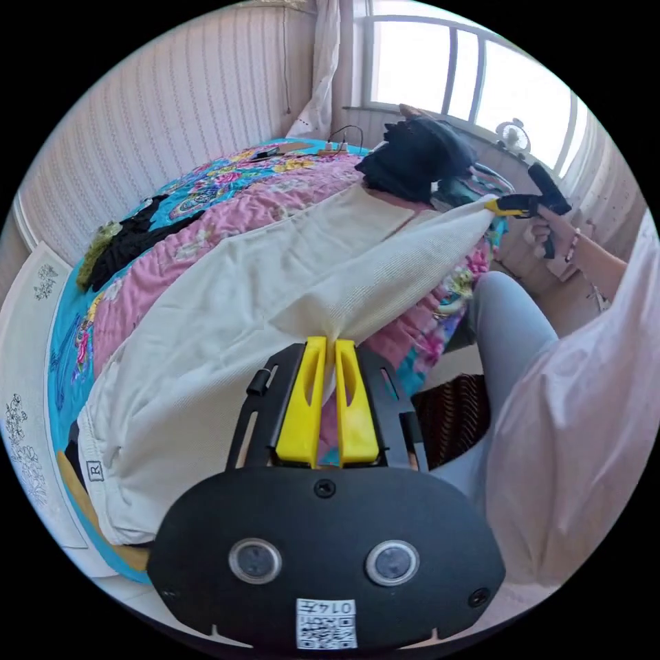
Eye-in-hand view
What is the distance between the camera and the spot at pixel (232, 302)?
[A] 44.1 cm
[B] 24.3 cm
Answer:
[A]
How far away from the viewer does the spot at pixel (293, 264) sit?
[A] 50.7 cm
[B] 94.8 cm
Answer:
[A]
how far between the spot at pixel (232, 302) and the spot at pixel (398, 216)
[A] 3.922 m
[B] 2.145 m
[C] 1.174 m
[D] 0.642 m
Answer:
[D]
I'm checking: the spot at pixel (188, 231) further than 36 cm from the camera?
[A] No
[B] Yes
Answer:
[B]
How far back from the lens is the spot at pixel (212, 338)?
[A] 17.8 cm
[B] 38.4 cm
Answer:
[B]
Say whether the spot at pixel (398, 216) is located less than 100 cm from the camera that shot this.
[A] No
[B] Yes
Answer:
[B]
